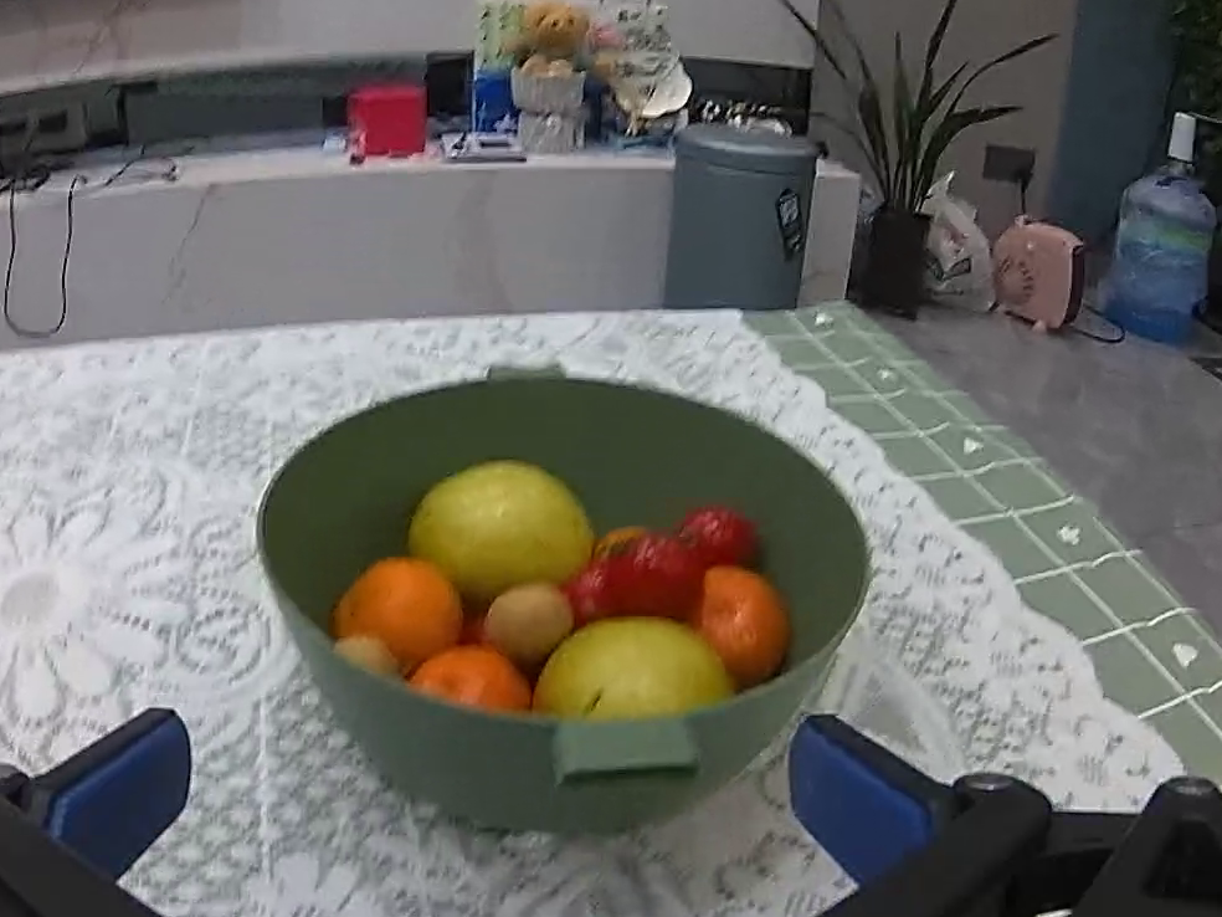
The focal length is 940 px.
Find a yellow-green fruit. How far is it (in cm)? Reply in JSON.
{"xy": [503, 522], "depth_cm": 33.6}
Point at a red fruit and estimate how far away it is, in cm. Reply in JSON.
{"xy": [655, 579], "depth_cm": 29.6}
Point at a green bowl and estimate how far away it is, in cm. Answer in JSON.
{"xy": [641, 455], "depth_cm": 37.5}
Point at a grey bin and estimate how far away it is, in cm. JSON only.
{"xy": [738, 180], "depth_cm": 143.8}
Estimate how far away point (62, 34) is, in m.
1.542
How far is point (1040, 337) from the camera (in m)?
1.822
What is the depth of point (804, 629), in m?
0.305
